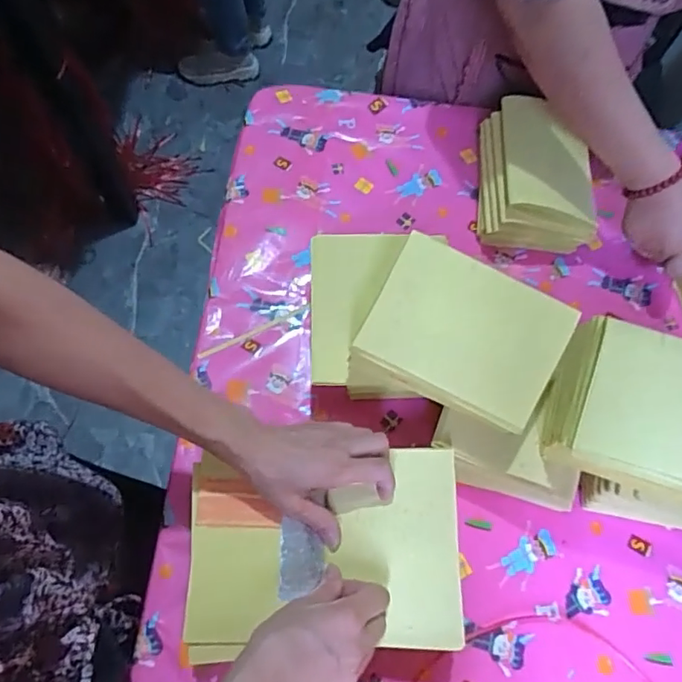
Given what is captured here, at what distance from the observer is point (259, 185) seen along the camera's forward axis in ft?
2.22

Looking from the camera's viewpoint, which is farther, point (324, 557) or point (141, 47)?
point (141, 47)

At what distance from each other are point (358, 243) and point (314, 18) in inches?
60.14

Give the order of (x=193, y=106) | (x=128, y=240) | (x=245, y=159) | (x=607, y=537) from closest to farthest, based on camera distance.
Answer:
(x=607, y=537), (x=245, y=159), (x=128, y=240), (x=193, y=106)

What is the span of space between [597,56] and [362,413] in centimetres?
41.7

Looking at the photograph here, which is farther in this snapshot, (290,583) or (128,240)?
(128,240)

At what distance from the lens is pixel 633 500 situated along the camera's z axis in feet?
1.70

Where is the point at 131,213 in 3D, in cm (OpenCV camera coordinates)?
(-57.6, -35.1, 150.1)

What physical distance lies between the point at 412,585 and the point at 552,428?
7.23 inches

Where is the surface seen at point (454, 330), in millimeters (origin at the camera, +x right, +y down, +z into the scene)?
(98, -9, 470)

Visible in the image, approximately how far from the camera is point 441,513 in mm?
486

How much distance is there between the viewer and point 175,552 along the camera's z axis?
0.53 meters

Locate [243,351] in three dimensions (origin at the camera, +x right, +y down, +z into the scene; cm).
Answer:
(-10.9, 1.2, 60.7)

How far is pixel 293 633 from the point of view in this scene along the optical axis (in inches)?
15.29

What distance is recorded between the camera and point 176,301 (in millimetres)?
1465

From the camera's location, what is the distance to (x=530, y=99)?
2.113 ft

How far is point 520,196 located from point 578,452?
0.29 metres

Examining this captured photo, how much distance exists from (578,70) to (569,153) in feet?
0.42

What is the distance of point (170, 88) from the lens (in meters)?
1.69

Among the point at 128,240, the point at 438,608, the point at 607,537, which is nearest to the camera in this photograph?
the point at 438,608

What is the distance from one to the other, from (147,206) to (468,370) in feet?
4.26

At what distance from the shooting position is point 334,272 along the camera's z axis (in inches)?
22.76
